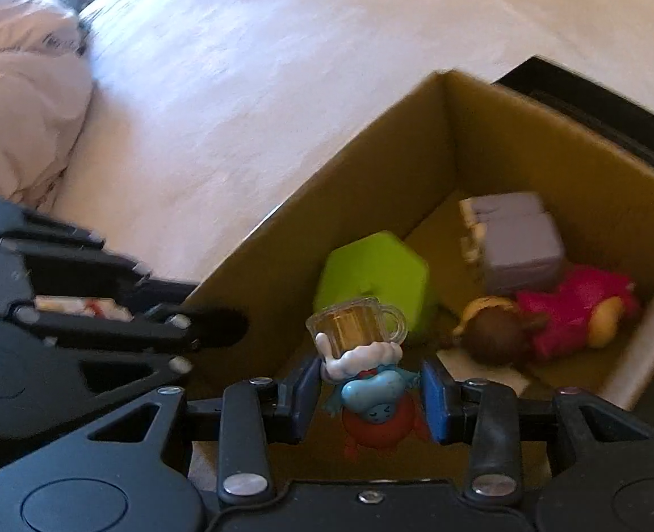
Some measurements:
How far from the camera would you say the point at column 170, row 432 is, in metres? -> 0.072 metres, roughly.
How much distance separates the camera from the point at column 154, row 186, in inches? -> Close to 16.5 inches.
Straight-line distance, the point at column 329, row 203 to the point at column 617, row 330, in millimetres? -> About 174 millimetres apart.
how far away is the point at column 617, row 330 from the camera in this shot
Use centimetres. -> 19.3 centimetres, roughly.
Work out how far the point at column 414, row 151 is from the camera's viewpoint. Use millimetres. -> Around 231 millimetres.
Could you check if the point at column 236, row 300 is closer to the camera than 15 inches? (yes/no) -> yes
